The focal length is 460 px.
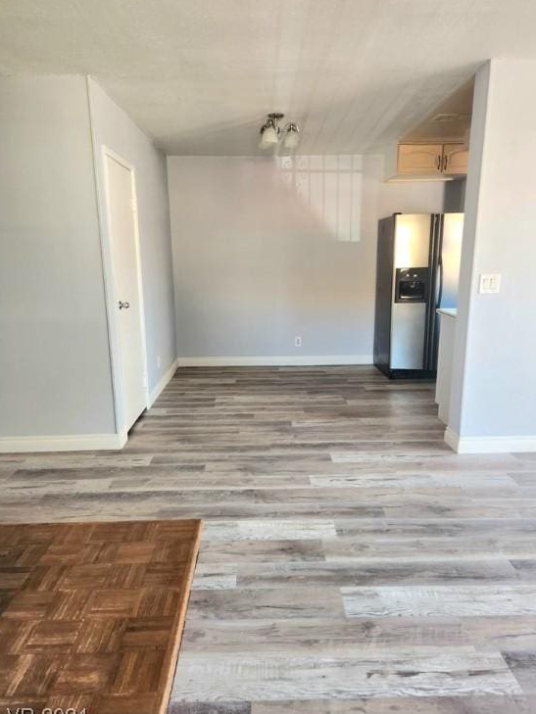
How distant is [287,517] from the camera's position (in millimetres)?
2423

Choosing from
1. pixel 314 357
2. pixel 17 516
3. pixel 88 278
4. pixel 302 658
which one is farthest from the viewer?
pixel 314 357

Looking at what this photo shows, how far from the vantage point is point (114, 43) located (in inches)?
93.6

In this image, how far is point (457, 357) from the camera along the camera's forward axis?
3.20m

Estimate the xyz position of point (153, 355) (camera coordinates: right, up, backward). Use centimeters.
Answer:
(-110, 2, -443)

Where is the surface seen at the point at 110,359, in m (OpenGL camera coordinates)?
(-1.10, -0.02, -3.20)

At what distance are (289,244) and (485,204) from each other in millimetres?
2824

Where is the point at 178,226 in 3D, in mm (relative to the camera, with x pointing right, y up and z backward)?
(-1037, 1515, -5370)

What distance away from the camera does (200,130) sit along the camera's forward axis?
4072 millimetres

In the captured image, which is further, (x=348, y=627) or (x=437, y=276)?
(x=437, y=276)

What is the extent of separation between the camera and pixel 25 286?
307 cm

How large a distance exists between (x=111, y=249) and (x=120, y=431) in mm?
1281

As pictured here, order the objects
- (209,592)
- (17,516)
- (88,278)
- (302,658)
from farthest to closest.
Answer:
(88,278)
(17,516)
(209,592)
(302,658)

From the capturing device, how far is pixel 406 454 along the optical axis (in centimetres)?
315

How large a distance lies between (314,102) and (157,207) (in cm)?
202

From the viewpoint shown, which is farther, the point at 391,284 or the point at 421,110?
the point at 391,284

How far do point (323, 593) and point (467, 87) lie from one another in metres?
3.21

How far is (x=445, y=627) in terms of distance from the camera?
67.1 inches

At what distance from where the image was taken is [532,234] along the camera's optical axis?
2.89 meters

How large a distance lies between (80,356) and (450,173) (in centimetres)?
402

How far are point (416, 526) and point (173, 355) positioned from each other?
12.3 ft

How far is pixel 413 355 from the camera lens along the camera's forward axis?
488 centimetres

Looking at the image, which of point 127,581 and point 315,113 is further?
point 315,113
